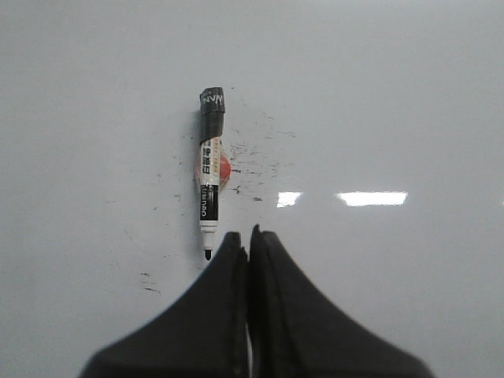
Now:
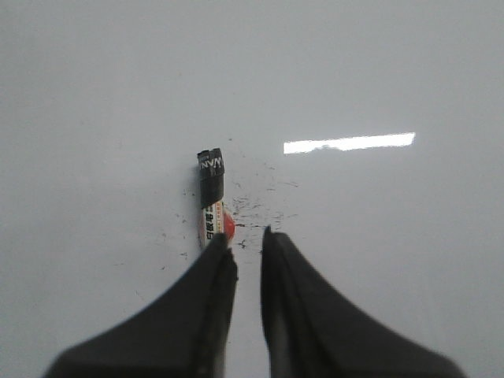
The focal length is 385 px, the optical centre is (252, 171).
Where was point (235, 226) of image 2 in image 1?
[231, 171]
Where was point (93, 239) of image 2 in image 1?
[87, 175]
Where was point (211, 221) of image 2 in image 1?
[208, 155]
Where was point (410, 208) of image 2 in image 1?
[405, 164]
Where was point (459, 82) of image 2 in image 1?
[451, 49]
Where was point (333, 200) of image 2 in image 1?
[329, 152]
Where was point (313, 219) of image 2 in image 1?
[309, 169]
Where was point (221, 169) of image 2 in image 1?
[222, 107]
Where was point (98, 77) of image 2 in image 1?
[111, 22]
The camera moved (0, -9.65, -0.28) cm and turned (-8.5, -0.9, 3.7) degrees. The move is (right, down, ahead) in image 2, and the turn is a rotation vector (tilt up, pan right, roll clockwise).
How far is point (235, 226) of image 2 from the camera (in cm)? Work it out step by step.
In image 1: (231, 171)
Lens distortion: small
Without the rotation = (231, 171) rotated by (8.5, 0.9, -3.7) degrees = (235, 115)
Parallax in y = 115 − 226 = -111 px
Pixels from centre = 115 − 171 = -56 px
Depth = (focal length × move down − pixels from centre × move ahead) ÷ parallax = (385 × (-9.65) − (-56) × (-0.28)) ÷ (-111) = (-3715.25 − 15.68) ÷ (-111) = -3730.93 ÷ (-111) = 33.6 cm
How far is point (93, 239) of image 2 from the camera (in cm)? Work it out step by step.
In image 1: (87, 175)
Lens distortion: small
Without the rotation = (87, 175) rotated by (8.5, 0.9, -3.7) degrees = (92, 128)
Parallax in y = 128 − 239 = -111 px
Pixels from centre = 128 − 171 = -43 px
Depth = (focal length × move down − pixels from centre × move ahead) ÷ parallax = (385 × (-9.65) − (-43) × (-0.28)) ÷ (-111) = (-3715.25 − 12.04) ÷ (-111) = -3727.29 ÷ (-111) = 33.6 cm
